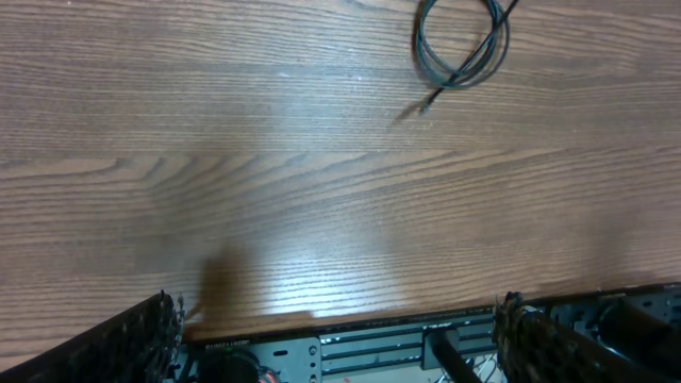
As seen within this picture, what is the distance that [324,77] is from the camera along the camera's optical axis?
35.9 centimetres

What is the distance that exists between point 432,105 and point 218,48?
0.233 m

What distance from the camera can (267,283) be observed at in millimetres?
389

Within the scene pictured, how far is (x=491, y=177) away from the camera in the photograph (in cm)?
42.1

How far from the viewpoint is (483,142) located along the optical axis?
410 mm

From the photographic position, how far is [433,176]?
406mm

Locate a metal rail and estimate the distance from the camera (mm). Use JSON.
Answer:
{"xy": [351, 346], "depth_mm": 403}

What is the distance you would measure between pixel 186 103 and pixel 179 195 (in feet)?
0.302

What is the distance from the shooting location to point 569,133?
1.419 ft

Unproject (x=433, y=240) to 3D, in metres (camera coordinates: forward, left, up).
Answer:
(0.421, -0.112, -0.060)

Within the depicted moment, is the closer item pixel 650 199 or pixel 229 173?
pixel 229 173

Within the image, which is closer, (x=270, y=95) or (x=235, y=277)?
(x=270, y=95)

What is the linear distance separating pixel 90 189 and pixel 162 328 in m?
0.318

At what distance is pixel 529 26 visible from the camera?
39.5cm

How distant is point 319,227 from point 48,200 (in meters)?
0.266

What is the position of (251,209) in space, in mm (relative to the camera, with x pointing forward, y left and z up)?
(370, 96, -18)

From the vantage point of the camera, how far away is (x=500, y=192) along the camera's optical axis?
1.405ft

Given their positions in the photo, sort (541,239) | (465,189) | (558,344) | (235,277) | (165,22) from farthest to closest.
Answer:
(541,239) → (465,189) → (235,277) → (165,22) → (558,344)
